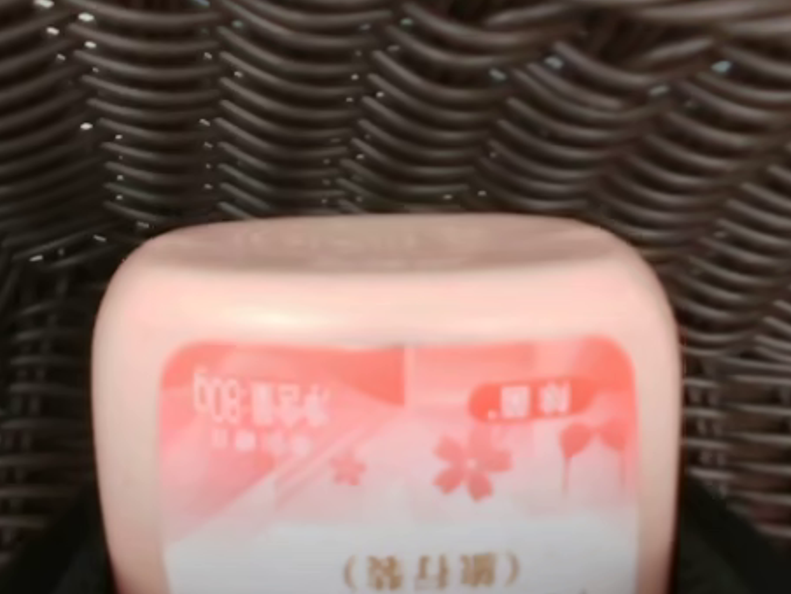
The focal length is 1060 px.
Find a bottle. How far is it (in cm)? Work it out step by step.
Pixel: (389, 433)
Edges: (95, 433), (678, 433)
Size in the image = 678 - 95 = 583 px
True size ≈ 5.2 cm
Distance from the camera = focal length × true size / size in the image = 1060 × 5.2 / 583 = 9.5 cm
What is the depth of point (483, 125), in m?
0.16
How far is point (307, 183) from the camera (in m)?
0.18
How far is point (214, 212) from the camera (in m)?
0.19
